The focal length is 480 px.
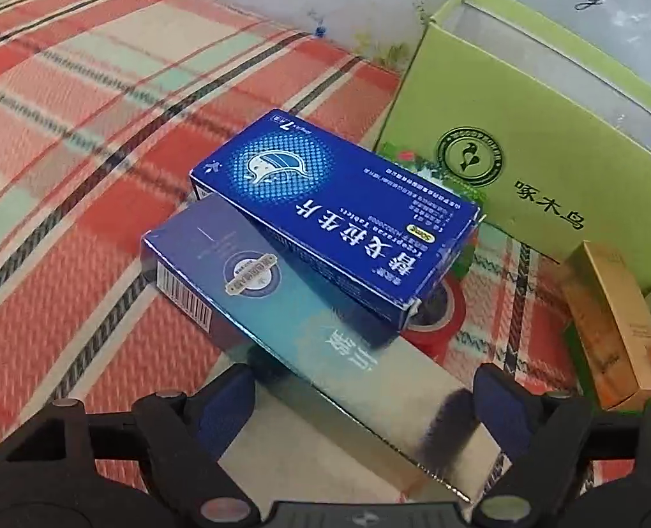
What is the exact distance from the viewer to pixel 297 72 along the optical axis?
0.976ft

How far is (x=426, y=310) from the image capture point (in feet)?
0.591

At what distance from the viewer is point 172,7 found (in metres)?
0.320

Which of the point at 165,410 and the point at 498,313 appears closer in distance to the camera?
the point at 165,410

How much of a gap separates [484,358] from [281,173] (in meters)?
0.117

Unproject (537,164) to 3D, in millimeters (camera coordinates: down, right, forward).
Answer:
(-50, 105, 216)

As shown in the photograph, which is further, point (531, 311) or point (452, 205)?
point (531, 311)

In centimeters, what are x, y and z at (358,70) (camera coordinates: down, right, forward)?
(-14.3, 2.3, 32.9)

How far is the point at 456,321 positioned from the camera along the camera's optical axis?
0.597 feet

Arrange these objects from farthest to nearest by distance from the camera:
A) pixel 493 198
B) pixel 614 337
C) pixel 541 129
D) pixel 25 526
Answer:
pixel 493 198 > pixel 541 129 > pixel 614 337 > pixel 25 526

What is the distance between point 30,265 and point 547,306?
9.54 inches

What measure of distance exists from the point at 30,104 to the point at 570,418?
0.898 ft

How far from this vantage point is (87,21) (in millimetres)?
279

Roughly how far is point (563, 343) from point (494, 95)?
0.417 feet

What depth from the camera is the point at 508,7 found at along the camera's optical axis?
296 millimetres

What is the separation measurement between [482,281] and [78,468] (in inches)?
7.86

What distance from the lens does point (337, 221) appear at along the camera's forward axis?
173 millimetres

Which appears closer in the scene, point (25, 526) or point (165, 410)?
point (25, 526)

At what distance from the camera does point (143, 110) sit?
233 millimetres

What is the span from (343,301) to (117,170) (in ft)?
0.408

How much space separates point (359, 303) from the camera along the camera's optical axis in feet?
0.537

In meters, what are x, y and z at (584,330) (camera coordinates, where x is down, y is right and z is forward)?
(0.031, 0.119, 0.195)

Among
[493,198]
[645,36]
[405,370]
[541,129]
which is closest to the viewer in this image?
[405,370]
